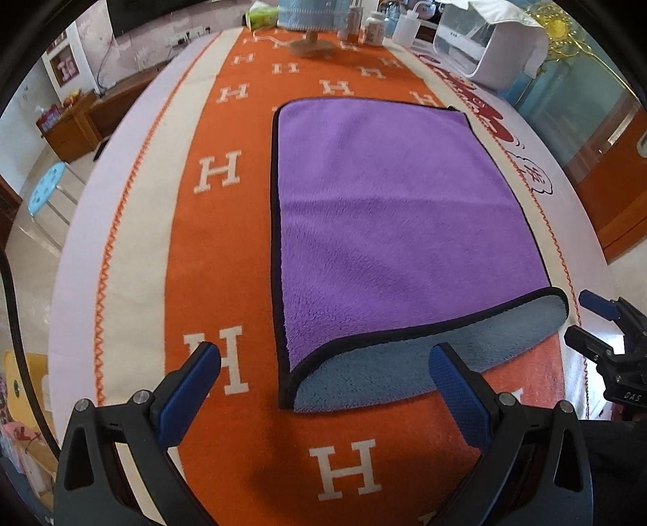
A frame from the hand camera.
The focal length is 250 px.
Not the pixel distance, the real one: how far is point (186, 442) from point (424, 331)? Somewhere around 18.6 centimeters.
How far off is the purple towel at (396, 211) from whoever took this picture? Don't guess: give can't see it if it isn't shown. Around 20.3 centimeters.
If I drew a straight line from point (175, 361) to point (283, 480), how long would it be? Roughly 11.3 centimeters in a straight line.
